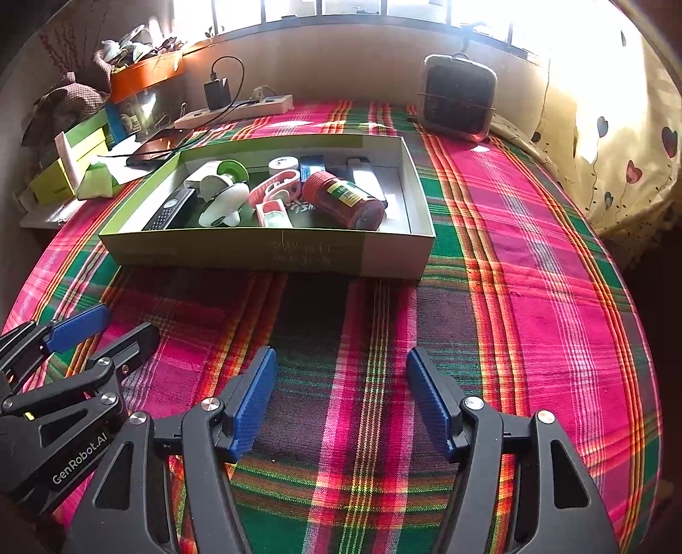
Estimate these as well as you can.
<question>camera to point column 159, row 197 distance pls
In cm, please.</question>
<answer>Approximately 21.2cm.</answer>
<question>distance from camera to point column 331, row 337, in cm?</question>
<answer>Depth: 13.4cm.</answer>
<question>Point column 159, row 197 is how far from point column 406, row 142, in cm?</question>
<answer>Around 30.6cm, point to point.</answer>
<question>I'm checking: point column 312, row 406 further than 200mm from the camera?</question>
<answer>no</answer>
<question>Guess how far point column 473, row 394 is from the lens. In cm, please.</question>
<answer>It's about 11.1cm away.</answer>
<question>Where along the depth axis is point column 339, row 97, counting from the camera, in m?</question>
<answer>Maybe 0.485m.</answer>
